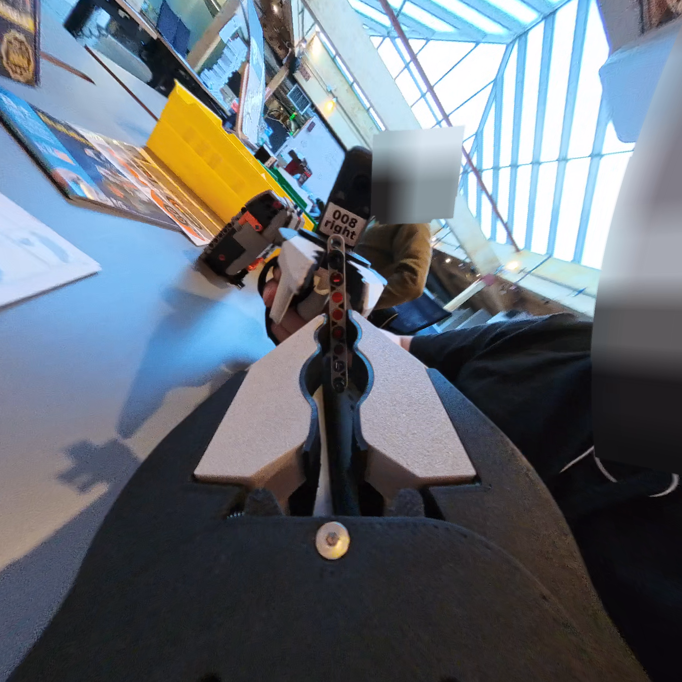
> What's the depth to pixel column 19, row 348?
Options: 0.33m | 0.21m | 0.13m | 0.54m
0.13m
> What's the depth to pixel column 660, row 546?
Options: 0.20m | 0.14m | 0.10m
0.20m
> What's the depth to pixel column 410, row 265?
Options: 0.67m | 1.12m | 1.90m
1.12m
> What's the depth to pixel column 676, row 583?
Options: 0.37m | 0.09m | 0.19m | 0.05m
0.19m
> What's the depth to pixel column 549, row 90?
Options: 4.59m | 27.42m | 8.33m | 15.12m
4.59m
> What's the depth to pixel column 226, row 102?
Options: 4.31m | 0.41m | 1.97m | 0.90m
4.31m
